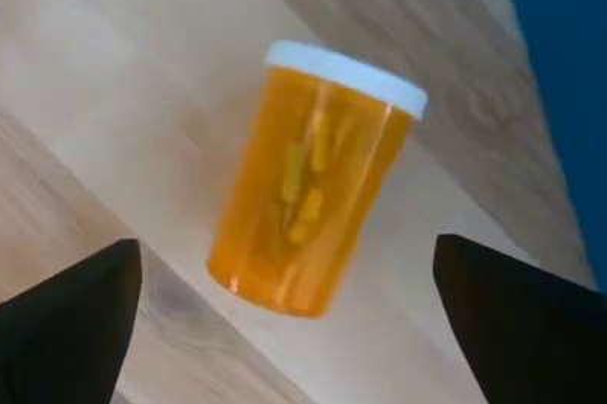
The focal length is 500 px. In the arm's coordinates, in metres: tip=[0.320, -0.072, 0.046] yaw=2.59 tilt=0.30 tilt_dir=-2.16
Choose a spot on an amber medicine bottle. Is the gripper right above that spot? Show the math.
Amber medicine bottle: at (314, 179)
Going straight down, the gripper lands at: (277, 240)
Offset right in the image ~ 0.009 m
Offset up in the image ~ 0.016 m
Image right, in the arm's axes = (cos(yaw), sin(yaw)) = (cos(2.59), sin(2.59)) = (-0.852, 0.524)
Image up, in the arm's axes = (-sin(yaw), cos(yaw)) = (-0.524, -0.852)
Move = offset right * image right + offset up * image up = 0.009 * (-0.852, 0.524) + 0.016 * (-0.524, -0.852) = (-0.016, -0.009) m
Target = tip + move = (0.320, -0.072) + (-0.016, -0.009) = (0.304, -0.081) m
Length of the move = sqrt((-0.016)**2 + (-0.009)**2) = 0.018 m
Lined up (within 0.02 m)? 0.018 < 0.02, so yes
